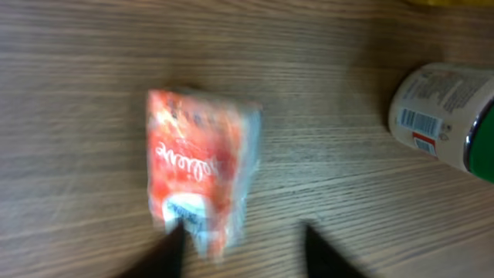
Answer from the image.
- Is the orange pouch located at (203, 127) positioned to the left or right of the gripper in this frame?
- The side of the gripper that the orange pouch located at (203, 127) is on is the left.
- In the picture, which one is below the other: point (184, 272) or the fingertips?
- Point (184, 272) appears below the fingertips in the picture.
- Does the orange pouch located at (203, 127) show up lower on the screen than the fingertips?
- No.
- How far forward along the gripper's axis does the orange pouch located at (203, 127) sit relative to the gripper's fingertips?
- Along the gripper's pointing direction, the orange pouch located at (203, 127) lies ahead of the fingertips by 1.3 cm.
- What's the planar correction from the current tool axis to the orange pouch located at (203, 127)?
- In the end effector's frame, pointing the fingers straight at the orange pouch located at (203, 127) calls for a shift of 1.5 cm to the left and 3.7 cm up.
